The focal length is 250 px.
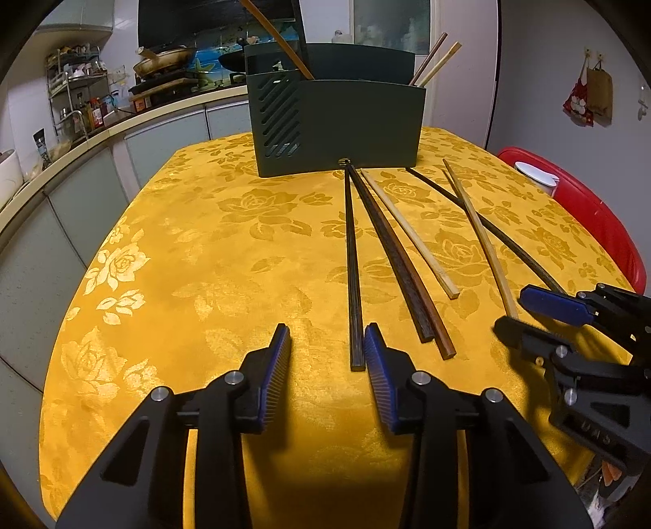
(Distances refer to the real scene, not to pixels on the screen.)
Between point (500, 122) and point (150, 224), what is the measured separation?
2.47m

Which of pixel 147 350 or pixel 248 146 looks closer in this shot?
pixel 147 350

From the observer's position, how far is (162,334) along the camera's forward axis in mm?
129

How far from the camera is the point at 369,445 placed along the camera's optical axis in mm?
90

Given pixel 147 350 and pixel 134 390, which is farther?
pixel 147 350

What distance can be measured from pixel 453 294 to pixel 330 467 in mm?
122

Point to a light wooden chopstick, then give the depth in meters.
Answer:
[482,240], 0.185 meters

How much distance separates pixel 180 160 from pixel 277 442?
0.47 m

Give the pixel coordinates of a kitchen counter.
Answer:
[124, 125]

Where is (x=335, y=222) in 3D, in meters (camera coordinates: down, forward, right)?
(-0.040, 0.208, 0.009)

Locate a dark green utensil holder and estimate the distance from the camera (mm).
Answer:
[338,122], 250 mm

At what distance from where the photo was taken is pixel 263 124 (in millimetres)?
236

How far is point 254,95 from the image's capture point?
8.24 inches

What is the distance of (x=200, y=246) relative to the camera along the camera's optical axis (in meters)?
0.19

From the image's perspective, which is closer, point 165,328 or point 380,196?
point 165,328

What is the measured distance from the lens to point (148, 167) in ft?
2.56

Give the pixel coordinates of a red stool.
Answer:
(590,216)

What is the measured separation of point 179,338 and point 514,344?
0.653 ft

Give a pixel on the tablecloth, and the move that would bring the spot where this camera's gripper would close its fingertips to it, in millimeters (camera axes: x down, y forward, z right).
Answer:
[204,265], offset (-39, 43, -90)

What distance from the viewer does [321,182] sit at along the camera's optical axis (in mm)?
265

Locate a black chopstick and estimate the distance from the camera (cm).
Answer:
[353, 269], 16.6 cm

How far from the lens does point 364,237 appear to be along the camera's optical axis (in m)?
0.19

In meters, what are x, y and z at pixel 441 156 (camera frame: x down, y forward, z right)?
(-0.189, 0.352, 0.193)
